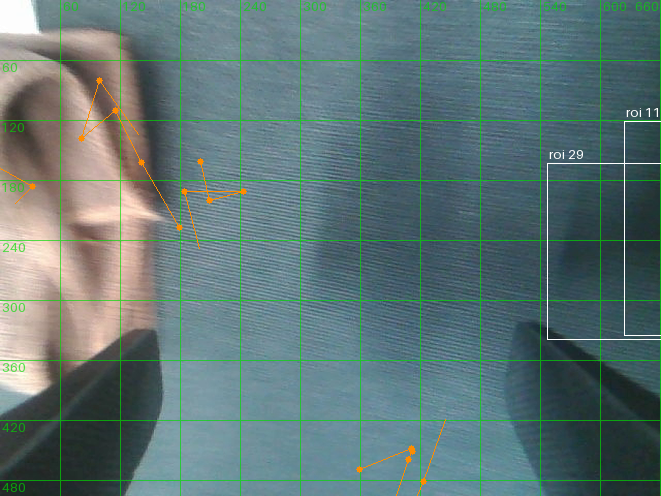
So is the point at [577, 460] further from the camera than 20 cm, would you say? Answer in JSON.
{"result": false}
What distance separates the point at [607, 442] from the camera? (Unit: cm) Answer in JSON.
{"result_cm": 8.3}
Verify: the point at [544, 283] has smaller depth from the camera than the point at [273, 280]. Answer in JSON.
{"result": true}
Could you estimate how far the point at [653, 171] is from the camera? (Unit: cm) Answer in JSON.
{"result_cm": 14.6}
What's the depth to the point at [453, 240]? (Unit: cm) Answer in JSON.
{"result_cm": 16.8}
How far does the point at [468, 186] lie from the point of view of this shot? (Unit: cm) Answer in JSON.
{"result_cm": 16.3}
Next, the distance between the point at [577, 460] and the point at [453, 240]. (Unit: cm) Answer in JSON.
{"result_cm": 8.4}
